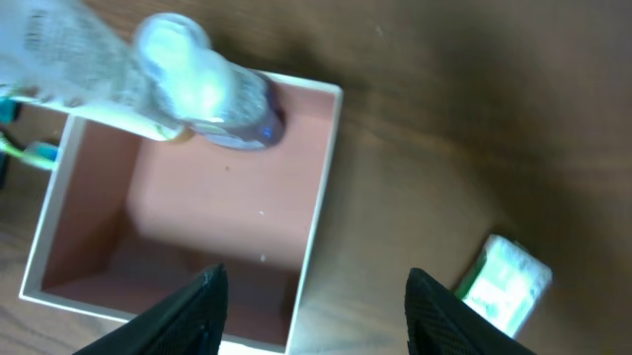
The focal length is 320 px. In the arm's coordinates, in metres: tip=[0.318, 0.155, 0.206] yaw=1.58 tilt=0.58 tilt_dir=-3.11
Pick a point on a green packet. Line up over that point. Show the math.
Green packet: pixel (506, 281)
Where the gripper would land: (317, 246)
Offset right in the image ≈ 0.165 m
Offset up in the image ≈ -0.028 m
Image right, in the arm's axes = (cos(yaw), sin(yaw)) = (cos(1.58), sin(1.58)) = (-0.009, 1.000)
Image up, in the arm's axes = (-sin(yaw), cos(yaw)) = (-1.000, -0.009)
Move = offset right × image right + offset up × image up = 0.165 × (-0.009, 1.000) + (-0.028) × (-1.000, -0.009) = (0.027, 0.165) m
Target = tip + move = (0.318, 0.155) + (0.027, 0.165) = (0.345, 0.320) m
Length of the move = √(0.027² + 0.165²) = 0.167 m
Already lined up (within 0.02 m)? 0.167 ≥ 0.02, so no
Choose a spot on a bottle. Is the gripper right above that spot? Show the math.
Bottle: pixel (71, 72)
Where the gripper would land: (317, 246)
Offset right in the image ≈ -0.131 m
Offset up in the image ≈ 0.099 m
Image right, in the arm's axes = (cos(yaw), sin(yaw)) = (cos(1.58), sin(1.58)) = (-0.009, 1.000)
Image up, in the arm's axes = (-sin(yaw), cos(yaw)) = (-1.000, -0.009)
Move = offset right × image right + offset up × image up = -0.131 × (-0.009, 1.000) + 0.099 × (-1.000, -0.009) = (-0.098, -0.132) m
Target = tip + move = (0.318, 0.155) + (-0.098, -0.132) = (0.220, 0.023) m
Length of the move = √((-0.098)² + (-0.132)²) = 0.164 m
Lined up (within 0.02 m)? 0.164 ≥ 0.02, so no
